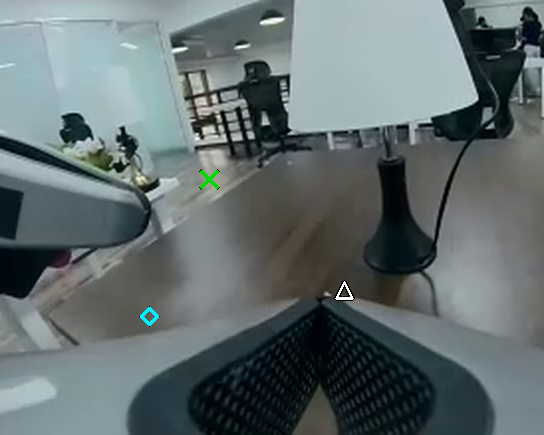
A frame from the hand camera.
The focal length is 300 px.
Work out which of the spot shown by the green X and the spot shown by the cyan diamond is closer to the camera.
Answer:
the spot shown by the cyan diamond
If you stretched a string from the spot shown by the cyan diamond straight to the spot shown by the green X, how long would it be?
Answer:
approximately 3.097m
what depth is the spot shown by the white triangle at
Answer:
approximately 0.351m
